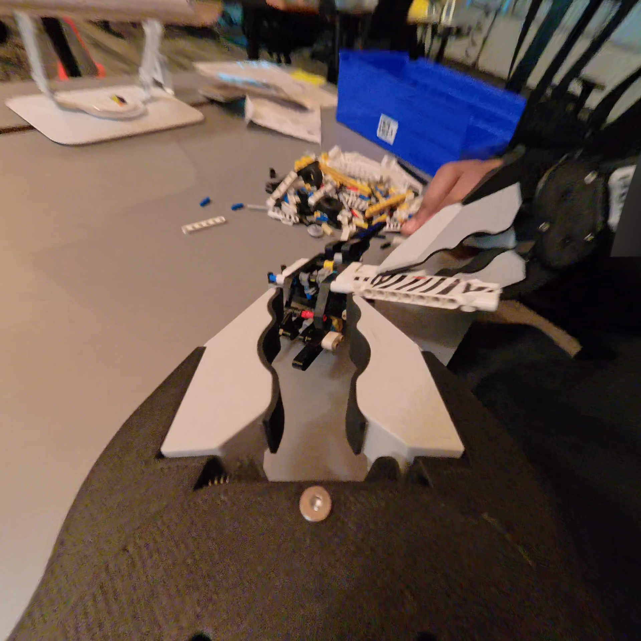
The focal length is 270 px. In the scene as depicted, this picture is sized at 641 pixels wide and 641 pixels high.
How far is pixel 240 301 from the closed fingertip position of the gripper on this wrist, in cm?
12.0

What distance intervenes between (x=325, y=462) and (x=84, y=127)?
53.3 centimetres

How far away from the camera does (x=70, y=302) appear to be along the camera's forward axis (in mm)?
219

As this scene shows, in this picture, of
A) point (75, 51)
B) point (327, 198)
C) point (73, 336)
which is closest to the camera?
point (73, 336)

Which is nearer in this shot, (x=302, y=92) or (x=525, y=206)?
(x=525, y=206)

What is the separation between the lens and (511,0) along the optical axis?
386.1 centimetres

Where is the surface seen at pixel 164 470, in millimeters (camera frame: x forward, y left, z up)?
(59, 34, -33)

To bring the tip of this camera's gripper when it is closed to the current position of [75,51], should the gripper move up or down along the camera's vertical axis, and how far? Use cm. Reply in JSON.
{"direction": "up", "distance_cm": 144.6}

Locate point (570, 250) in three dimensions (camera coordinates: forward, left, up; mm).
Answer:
(188, -175, 49)

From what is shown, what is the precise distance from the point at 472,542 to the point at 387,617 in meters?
0.018

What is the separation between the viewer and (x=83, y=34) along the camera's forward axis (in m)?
2.803

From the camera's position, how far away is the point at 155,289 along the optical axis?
24.0cm

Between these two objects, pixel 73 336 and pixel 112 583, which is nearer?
pixel 112 583

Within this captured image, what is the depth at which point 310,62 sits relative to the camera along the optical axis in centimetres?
322.6

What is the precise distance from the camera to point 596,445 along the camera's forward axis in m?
0.178

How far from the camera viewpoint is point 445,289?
14.3 cm

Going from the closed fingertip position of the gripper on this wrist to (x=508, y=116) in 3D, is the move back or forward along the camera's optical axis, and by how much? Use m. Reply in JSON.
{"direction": "forward", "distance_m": 0.349}

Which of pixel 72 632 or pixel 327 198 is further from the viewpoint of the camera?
pixel 327 198

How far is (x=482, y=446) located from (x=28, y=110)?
2.084 ft

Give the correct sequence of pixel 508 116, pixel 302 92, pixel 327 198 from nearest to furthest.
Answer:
1. pixel 327 198
2. pixel 508 116
3. pixel 302 92

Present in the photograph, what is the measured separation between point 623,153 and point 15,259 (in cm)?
247.5

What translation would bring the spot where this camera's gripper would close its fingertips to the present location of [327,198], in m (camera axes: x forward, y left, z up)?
(0.198, -0.008, 0.144)

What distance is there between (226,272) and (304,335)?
0.431 feet

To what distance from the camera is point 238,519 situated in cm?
4.8

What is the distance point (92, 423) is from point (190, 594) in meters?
0.184

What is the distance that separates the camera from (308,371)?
21.7 centimetres

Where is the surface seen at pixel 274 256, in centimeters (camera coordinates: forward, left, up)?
(29.0, 4.9, 6.9)
